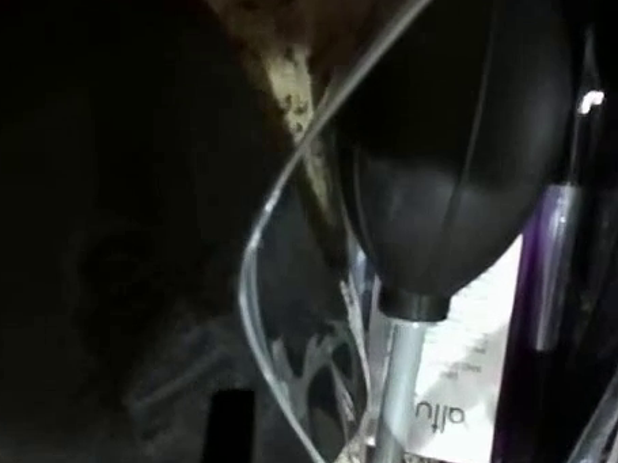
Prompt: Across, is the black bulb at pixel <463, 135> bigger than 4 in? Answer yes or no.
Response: No

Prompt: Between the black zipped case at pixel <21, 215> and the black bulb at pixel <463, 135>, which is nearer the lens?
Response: The black zipped case, I think.

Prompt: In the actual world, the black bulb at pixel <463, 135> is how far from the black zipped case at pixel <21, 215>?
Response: The distance is about 3.8 in.

